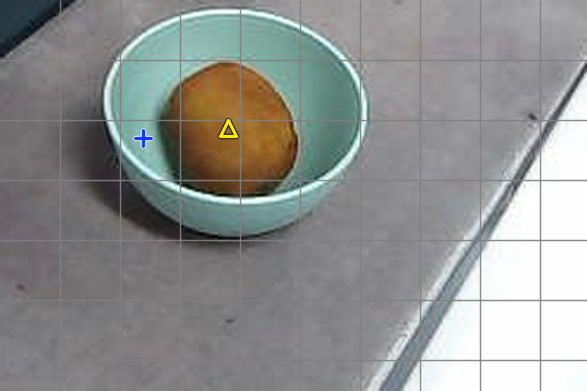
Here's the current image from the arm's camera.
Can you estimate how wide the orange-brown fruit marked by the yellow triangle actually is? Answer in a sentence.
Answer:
A grasp on the orange-brown fruit marked by the yellow triangle requires a jaw opening of about 2.5 inches.
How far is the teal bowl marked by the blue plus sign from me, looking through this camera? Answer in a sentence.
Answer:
The distance from the camera to the teal bowl marked by the blue plus sign is 20.2 inches.
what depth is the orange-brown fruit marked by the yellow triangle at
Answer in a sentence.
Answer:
From where the picture was taken, the orange-brown fruit marked by the yellow triangle is about 19.3 inches away.
